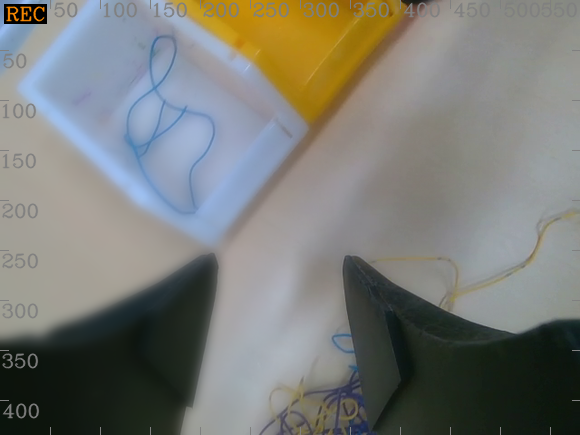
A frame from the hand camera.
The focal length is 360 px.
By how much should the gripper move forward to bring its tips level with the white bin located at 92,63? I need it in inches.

~7.4 inches

